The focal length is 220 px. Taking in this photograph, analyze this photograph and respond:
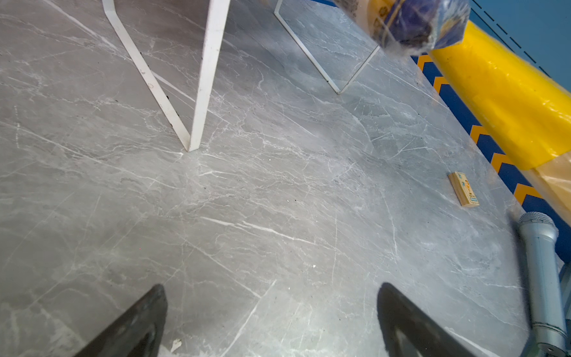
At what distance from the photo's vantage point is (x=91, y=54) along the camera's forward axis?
22.0 cm

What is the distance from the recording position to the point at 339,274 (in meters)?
0.243

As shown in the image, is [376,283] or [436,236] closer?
[376,283]

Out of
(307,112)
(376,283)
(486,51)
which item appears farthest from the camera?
(307,112)

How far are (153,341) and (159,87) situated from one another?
0.240 metres

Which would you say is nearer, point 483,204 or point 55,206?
point 55,206

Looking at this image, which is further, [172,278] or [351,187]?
[351,187]

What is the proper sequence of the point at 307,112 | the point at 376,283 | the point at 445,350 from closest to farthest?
the point at 445,350
the point at 376,283
the point at 307,112

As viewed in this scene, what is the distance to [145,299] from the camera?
7.9cm

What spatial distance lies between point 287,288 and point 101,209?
6.90 inches

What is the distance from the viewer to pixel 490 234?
1.350 feet

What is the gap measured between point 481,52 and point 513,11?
0.537m

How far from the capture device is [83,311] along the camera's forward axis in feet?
0.470

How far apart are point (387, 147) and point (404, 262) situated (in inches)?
7.12

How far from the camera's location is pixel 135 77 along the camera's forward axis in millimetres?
231

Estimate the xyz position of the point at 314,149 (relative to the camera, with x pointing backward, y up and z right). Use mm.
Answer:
(-306, 39, 40)

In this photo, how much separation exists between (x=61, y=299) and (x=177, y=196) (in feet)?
0.324

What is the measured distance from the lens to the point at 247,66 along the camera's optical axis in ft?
1.049

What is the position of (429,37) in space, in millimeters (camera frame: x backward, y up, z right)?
(-98, 58, 63)

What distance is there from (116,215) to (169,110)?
0.116m

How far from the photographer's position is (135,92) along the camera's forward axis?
224mm

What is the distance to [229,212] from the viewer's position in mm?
216

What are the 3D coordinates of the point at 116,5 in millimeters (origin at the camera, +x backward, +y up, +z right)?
(-260, 207, -216)
